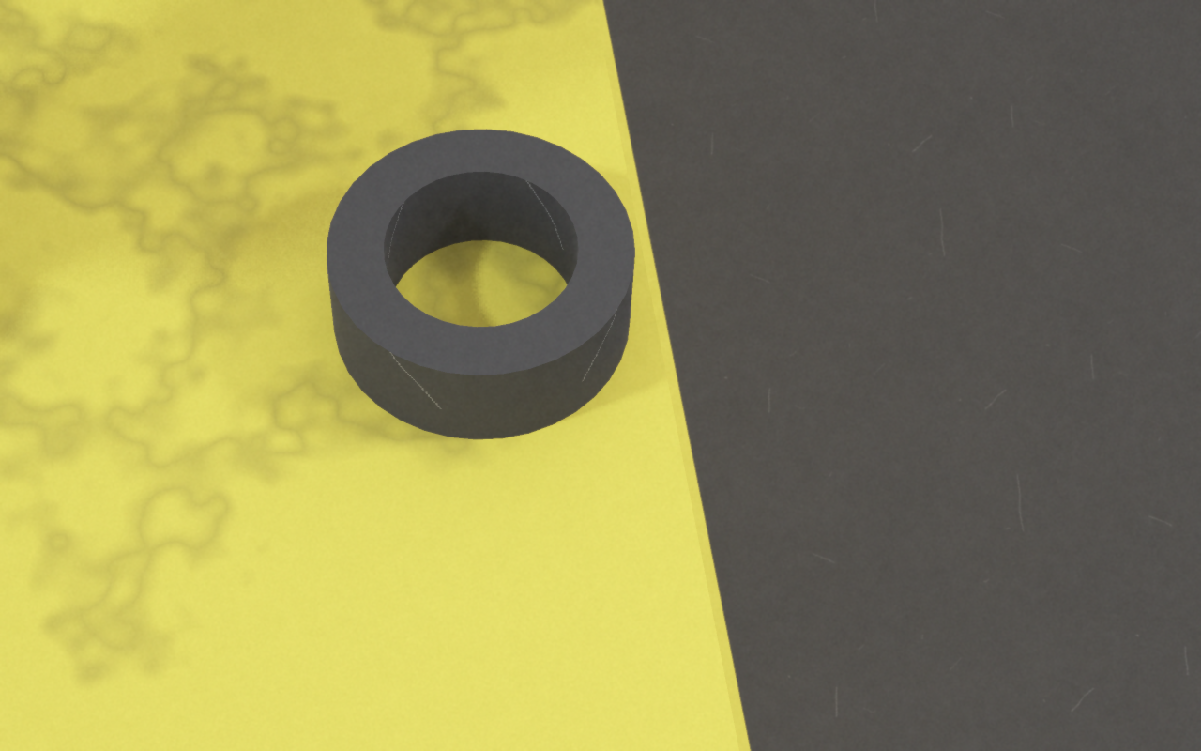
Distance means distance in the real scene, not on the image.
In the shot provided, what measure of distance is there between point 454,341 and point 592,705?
2.43 inches

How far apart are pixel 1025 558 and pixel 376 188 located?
0.78m

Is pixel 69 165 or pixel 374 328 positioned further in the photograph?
pixel 69 165

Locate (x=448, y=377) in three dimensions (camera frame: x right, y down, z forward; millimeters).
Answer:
(-24, 0, 358)

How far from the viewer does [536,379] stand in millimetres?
362

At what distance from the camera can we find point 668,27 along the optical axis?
4.245 feet

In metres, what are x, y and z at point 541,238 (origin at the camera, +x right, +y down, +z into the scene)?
(-0.010, -0.024, 0.390)

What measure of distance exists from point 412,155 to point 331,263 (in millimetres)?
26

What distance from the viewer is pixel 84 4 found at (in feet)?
1.39

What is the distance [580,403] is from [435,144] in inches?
2.00

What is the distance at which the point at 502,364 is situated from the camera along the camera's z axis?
1.176 ft

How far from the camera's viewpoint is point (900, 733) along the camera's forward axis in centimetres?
105.1

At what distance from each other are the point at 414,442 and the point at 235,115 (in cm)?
7.8

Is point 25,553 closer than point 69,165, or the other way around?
point 25,553

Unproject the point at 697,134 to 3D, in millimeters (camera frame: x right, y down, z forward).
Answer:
(54, -133, 1250)

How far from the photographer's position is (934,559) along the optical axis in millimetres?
1104

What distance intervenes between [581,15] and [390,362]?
9.7cm

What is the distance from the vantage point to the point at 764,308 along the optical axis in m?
1.19

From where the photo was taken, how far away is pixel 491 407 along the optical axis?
365 millimetres

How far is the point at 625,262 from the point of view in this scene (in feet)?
1.22
